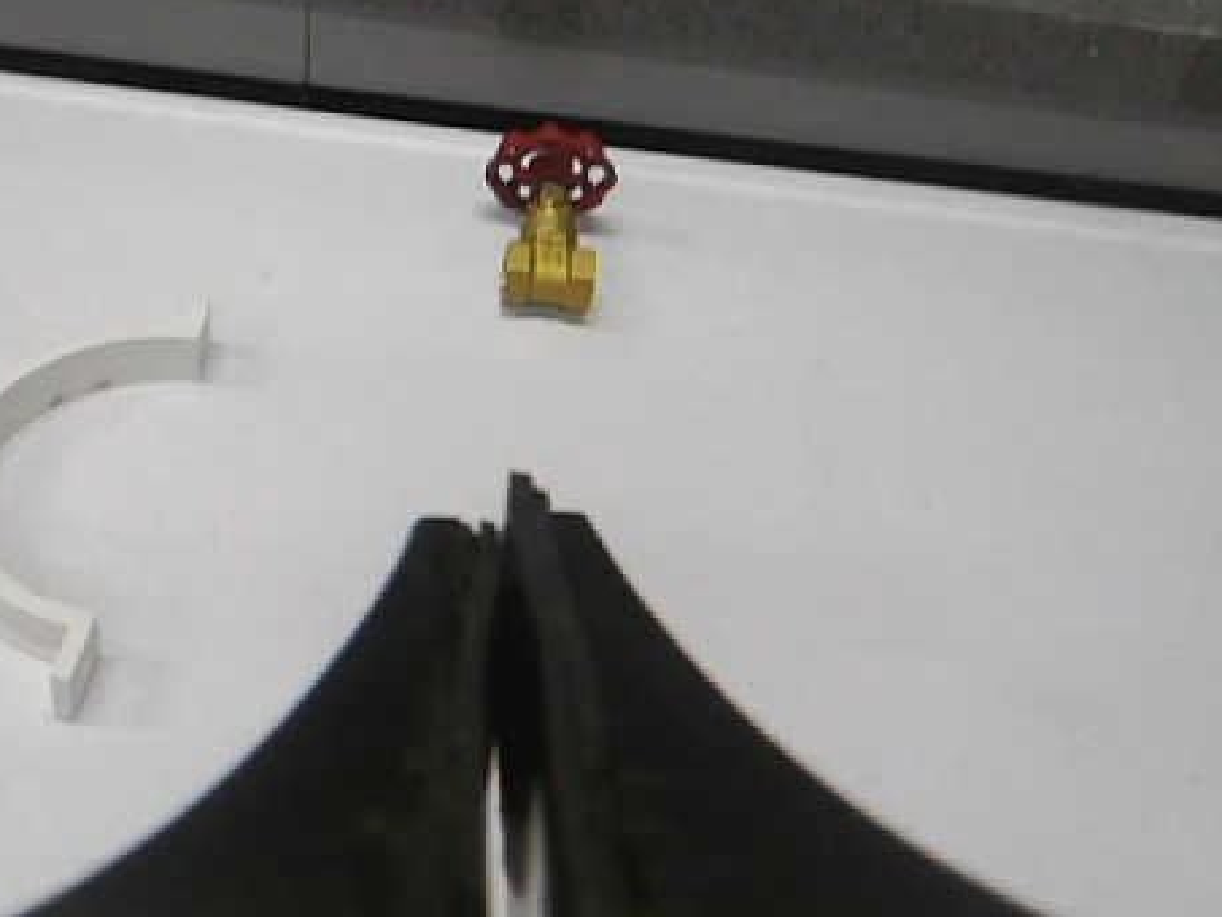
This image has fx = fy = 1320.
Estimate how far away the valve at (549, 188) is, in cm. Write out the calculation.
Real size ≈ 7.2 cm
Edge pixels: (540, 303), (555, 126)
Size in the image = √((555 − 540)² + (303 − 126)²) = 178 px
Depth = focal length × real size / size in the image = 1320 × 7.2 / 178 = 53.4 cm
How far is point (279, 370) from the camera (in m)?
0.465
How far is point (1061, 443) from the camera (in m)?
0.486
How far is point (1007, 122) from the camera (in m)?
0.588
